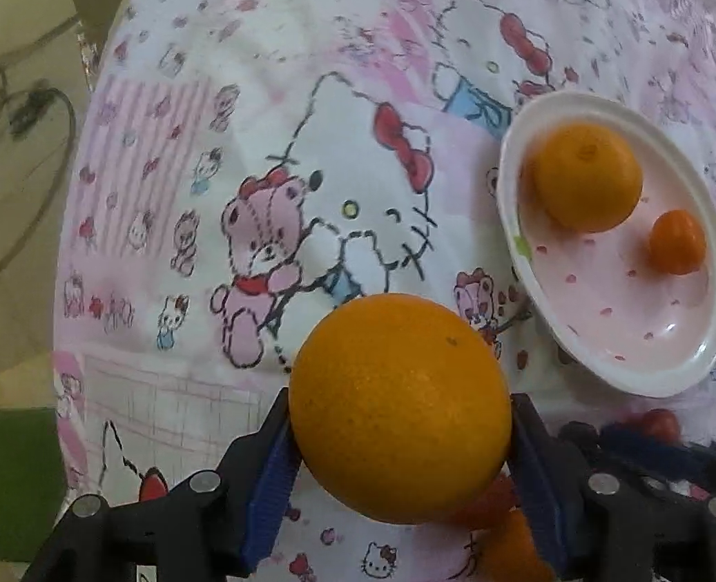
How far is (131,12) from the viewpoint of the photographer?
18.4 cm

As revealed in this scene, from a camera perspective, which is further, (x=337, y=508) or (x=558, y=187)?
(x=558, y=187)

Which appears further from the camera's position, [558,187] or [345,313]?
[558,187]

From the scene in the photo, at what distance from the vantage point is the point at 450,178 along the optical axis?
0.205 metres

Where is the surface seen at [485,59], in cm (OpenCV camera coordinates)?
(7.9, -15.1, 23.7)

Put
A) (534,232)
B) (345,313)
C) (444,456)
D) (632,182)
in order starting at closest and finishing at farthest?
(444,456) → (345,313) → (632,182) → (534,232)

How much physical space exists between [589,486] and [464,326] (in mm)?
50

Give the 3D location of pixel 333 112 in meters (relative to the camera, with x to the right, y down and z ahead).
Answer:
(-0.013, -0.081, 0.183)

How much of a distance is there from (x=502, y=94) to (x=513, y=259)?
0.395 ft

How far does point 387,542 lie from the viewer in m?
0.158

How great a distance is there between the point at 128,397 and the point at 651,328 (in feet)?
0.966

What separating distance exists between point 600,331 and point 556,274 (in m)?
0.042

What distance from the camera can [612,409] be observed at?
7.89 inches

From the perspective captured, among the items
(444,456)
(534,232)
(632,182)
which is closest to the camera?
(444,456)

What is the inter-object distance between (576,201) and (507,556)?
17.5cm

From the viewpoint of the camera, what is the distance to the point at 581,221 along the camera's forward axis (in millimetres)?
201

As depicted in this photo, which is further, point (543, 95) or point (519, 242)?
point (543, 95)

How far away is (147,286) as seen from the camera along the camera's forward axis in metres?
0.181

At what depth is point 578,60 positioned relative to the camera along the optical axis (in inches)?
9.97

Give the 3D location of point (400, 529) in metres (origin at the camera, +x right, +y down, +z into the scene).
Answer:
(0.016, 0.102, 0.161)

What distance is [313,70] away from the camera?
18.8 cm

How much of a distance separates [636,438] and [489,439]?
13.8 cm

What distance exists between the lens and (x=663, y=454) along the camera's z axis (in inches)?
5.89
